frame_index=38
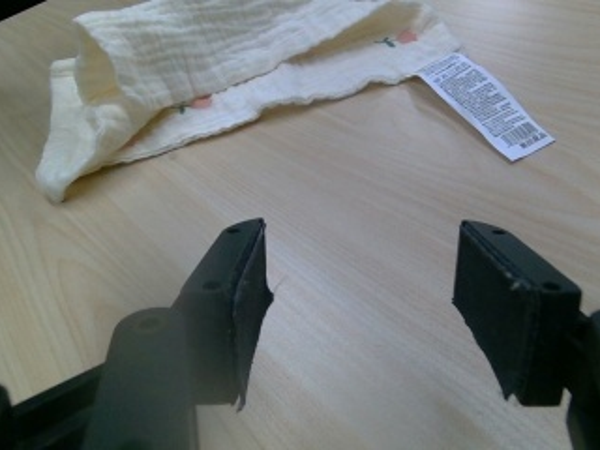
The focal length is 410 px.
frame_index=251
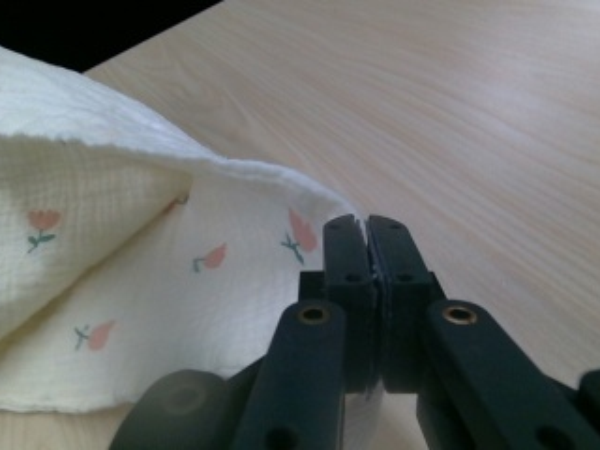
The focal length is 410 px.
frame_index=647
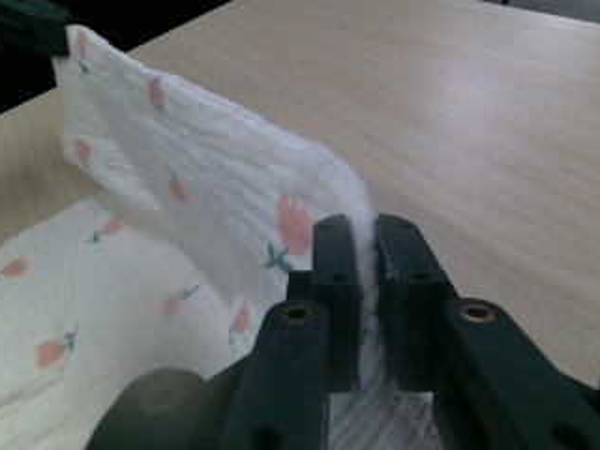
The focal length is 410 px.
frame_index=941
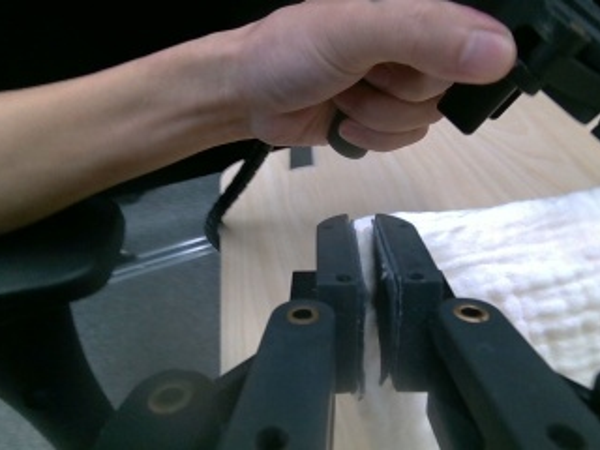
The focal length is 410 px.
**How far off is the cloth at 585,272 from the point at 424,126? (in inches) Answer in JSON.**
{"answer_in": 3.4}

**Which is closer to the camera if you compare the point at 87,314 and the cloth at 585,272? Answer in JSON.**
{"answer": "cloth at 585,272"}

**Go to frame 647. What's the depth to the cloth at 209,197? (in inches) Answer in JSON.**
{"answer_in": 7.9}

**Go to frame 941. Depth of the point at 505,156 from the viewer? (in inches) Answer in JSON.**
{"answer_in": 11.8}

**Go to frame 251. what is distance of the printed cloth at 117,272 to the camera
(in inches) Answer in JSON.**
{"answer_in": 9.1}

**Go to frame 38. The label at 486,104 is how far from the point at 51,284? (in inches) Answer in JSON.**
{"answer_in": 9.3}

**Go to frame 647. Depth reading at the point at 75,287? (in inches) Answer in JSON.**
{"answer_in": 10.6}

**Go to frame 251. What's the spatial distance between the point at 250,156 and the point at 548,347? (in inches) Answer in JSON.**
{"answer_in": 8.4}

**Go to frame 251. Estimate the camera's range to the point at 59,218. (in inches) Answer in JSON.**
{"answer_in": 8.3}

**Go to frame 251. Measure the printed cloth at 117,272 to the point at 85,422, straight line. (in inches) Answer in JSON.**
{"answer_in": 3.0}

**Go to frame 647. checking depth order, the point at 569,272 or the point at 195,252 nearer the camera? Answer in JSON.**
{"answer": "point at 569,272"}

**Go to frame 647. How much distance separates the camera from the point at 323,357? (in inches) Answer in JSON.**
{"answer_in": 2.4}

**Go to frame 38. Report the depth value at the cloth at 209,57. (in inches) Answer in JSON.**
{"answer_in": 10.8}

